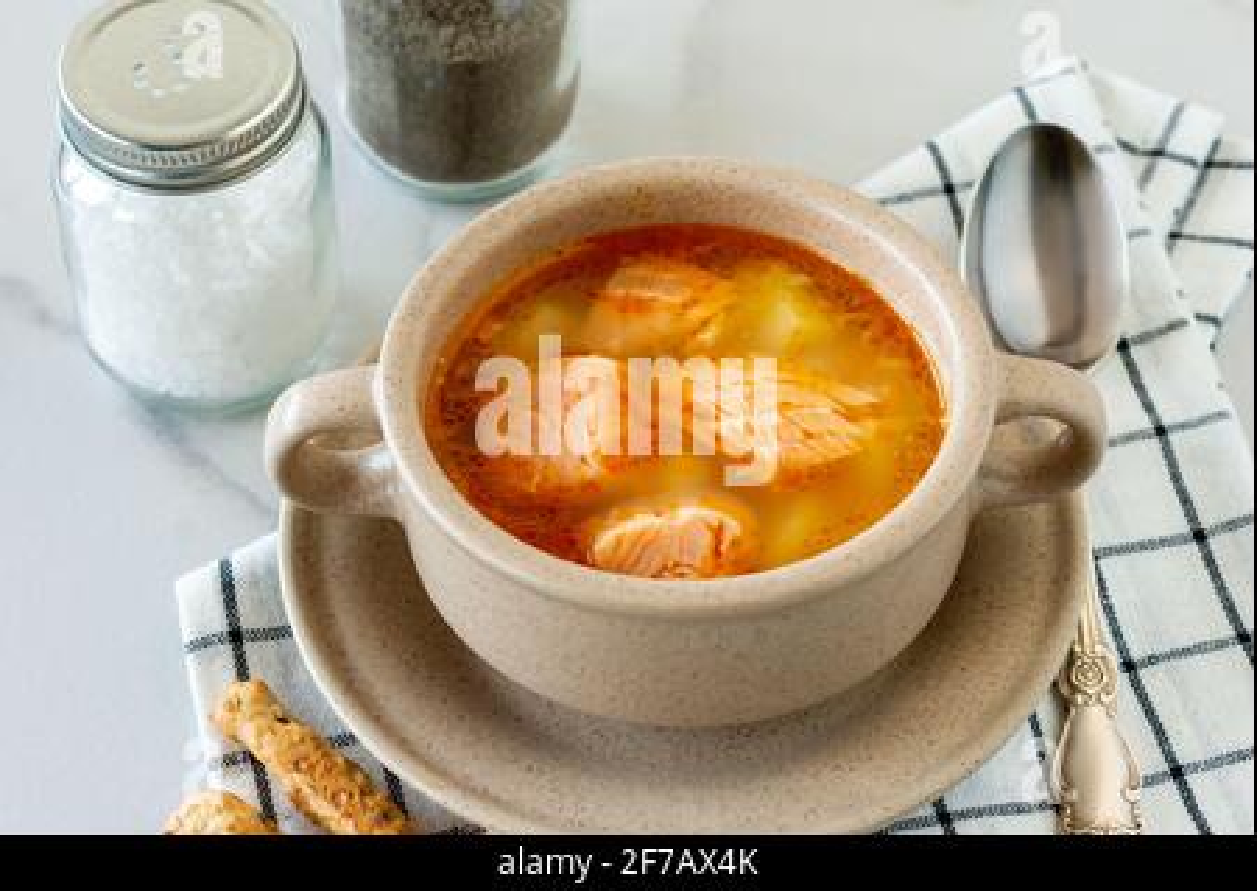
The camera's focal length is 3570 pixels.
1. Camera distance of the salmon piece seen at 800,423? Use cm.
73.6 cm
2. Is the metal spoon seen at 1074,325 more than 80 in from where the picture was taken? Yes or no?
No
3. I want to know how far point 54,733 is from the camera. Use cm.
78.9 cm
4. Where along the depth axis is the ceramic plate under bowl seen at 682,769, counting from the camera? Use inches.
29.0 in
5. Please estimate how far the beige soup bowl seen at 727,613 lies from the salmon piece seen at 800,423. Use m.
0.054 m
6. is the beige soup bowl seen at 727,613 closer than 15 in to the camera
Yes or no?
No
